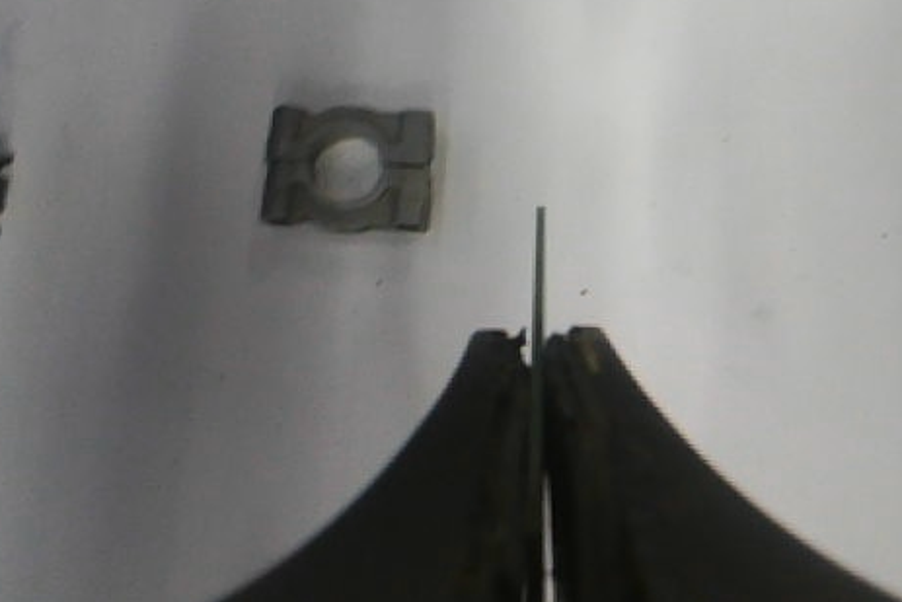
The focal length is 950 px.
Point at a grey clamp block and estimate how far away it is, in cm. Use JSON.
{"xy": [295, 195], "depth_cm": 30.3}
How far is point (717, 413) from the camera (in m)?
0.29
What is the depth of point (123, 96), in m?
0.33
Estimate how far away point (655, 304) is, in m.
0.30
